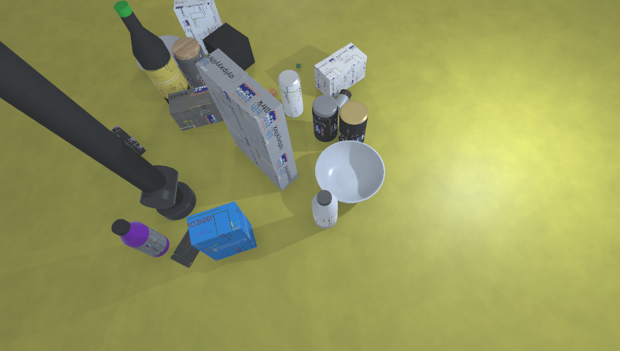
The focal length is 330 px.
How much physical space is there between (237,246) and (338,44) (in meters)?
0.674

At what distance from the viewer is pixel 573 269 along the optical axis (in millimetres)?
703

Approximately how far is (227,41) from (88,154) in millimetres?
524

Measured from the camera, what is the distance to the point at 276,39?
3.428 feet

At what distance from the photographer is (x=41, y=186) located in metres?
0.869

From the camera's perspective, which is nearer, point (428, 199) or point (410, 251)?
point (410, 251)

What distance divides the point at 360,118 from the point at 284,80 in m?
0.208

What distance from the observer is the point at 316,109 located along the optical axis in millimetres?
767

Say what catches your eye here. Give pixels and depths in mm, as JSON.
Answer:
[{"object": "bottle", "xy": [152, 54], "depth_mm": 780}, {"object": "box", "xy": [251, 117], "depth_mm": 563}]

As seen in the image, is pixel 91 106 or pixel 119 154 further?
pixel 91 106

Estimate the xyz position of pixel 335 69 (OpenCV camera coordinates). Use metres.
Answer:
(0.066, -0.278, 0.870)

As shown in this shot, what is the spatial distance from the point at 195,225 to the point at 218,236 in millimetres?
51

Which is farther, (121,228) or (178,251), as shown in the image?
(178,251)

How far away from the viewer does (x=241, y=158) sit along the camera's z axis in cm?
86.8

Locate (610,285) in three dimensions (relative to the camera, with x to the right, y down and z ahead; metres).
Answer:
(0.618, 0.227, 0.685)

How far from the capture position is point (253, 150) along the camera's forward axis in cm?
74.9

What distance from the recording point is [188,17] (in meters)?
0.913

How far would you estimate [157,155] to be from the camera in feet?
2.911
